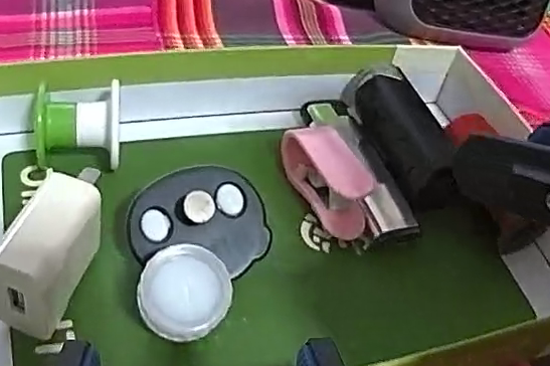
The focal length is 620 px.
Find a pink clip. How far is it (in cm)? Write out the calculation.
Position in the image: (326, 173)
Edge pixels: (295, 129), (365, 224)
Span in pixels = sqrt((365 - 295)^2 + (224 - 129)^2) = 118 px
Actual span: about 4.4 cm
Depth = focal length * actual span / span in pixels = 620 * 4.4 / 118 = 23.1 cm
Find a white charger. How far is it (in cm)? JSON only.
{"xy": [46, 250], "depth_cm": 16.7}
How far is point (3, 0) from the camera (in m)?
0.312
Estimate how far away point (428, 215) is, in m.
0.237
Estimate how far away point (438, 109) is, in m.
0.289
